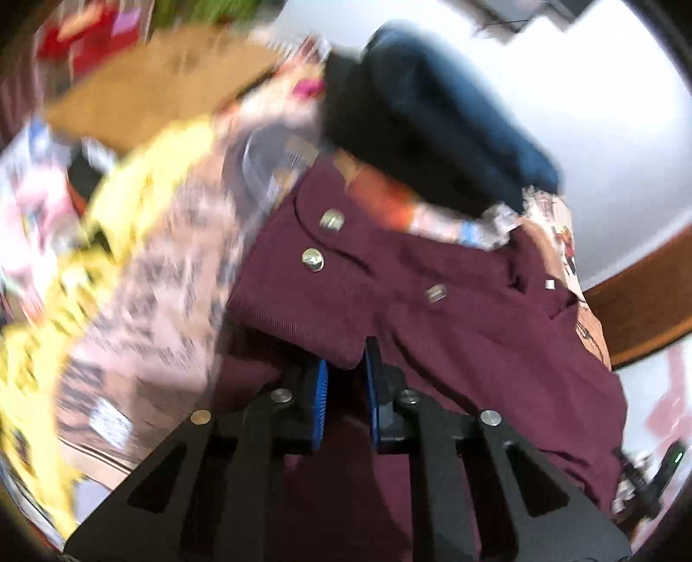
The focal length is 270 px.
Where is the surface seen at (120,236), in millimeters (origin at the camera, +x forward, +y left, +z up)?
(154, 182, 35)

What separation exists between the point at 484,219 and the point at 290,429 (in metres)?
0.33

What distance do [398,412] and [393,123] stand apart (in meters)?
0.23

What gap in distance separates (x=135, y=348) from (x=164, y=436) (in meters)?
0.06

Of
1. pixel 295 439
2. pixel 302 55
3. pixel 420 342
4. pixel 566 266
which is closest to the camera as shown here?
pixel 295 439

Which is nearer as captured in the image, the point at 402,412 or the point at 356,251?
the point at 402,412

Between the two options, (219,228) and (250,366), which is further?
(219,228)

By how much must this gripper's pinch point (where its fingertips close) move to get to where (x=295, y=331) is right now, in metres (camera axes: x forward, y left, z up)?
(-0.028, 0.020, 0.014)

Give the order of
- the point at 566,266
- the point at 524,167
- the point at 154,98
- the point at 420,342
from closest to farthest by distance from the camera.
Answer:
the point at 420,342, the point at 524,167, the point at 154,98, the point at 566,266

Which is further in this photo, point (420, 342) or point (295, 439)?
point (420, 342)

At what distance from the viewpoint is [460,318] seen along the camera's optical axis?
0.17 m

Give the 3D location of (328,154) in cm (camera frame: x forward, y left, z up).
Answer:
(21.0, 1.6, 10.7)

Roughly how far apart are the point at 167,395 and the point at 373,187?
0.24 metres

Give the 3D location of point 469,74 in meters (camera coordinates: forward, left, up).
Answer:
(0.151, -0.101, 0.168)

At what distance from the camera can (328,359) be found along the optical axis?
0.10m

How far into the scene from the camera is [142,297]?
0.14 m

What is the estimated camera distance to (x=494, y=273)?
0.698ft

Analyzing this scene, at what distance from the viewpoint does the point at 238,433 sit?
0.201ft

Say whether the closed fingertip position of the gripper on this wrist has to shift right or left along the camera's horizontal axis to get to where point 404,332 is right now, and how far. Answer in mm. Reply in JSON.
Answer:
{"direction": "right", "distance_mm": 34}

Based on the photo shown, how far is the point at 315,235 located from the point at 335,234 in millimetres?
12

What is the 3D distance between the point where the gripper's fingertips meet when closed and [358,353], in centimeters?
2.6

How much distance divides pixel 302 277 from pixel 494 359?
135mm

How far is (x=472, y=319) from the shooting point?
0.17 meters

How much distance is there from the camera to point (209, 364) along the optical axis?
13.9cm

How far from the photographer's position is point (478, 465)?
0.05 metres

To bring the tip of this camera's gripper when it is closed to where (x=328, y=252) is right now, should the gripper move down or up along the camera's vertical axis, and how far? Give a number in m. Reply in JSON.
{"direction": "up", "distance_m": 0.049}

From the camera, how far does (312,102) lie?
12.12 inches
